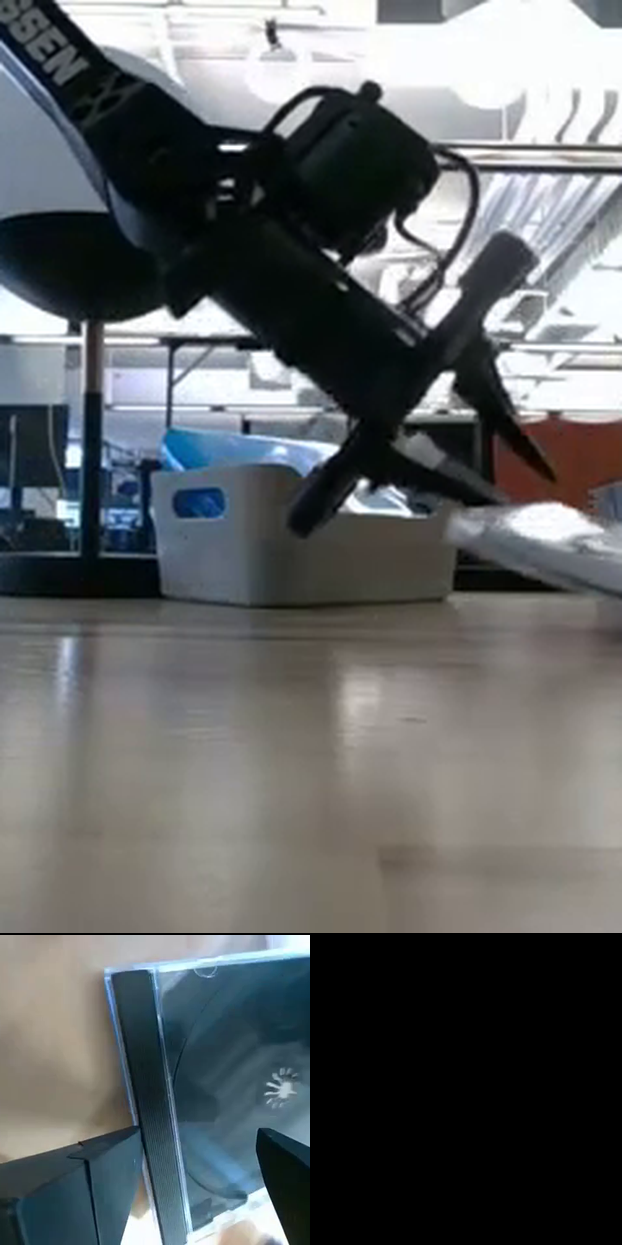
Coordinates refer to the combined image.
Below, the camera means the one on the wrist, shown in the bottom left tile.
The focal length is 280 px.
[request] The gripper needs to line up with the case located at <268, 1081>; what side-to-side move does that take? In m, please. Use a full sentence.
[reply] The lateral shift required before the jaws line up with the case located at <268, 1081> is 0.040 m right.
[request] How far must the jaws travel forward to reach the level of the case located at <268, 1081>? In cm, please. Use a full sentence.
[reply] The approach-axis offset between the TCP and the case located at <268, 1081> is 4.7 cm.
